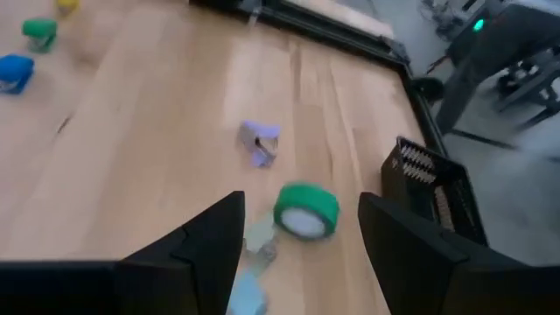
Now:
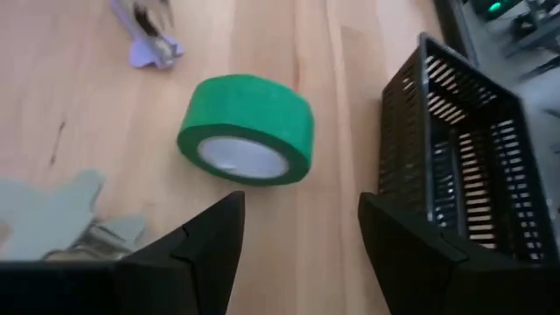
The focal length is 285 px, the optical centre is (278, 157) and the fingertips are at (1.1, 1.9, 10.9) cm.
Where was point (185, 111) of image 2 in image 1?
[277, 195]
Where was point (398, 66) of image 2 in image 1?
[388, 153]
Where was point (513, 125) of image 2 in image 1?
[462, 183]
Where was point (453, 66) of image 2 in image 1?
[419, 151]
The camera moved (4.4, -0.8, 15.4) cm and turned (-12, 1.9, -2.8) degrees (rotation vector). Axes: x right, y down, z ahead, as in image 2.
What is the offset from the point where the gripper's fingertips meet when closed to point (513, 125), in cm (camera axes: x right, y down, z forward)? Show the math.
Same point in image 1: (462, 183)
Lens distortion: small
Corrected for the turn = (462, 183) rotated by (12, -1.9, 2.8) degrees = (449, 132)
Disparity in x = 449 - 513 = -64 px
Pixels from centre = 449 - 278 = 171 px
Depth = (focal length · move right - pixels from centre · move ahead) / disparity = (285 · 4.4 - 171 · 15.4) / (-64) = (1254 - 2633.4) / (-64) = -1379.4 / (-64) = 21.6 cm
Right of the camera ≈ 18.1 cm
Down from the camera ≈ -2.4 cm
From the fingertips = (right, down, depth) - fingertips = (18.1, -2.4, 21.6) - (1.1, 1.9, 10.9) = (17.0, -4.3, 10.7) cm
Would closing now pinch that exact spot? no
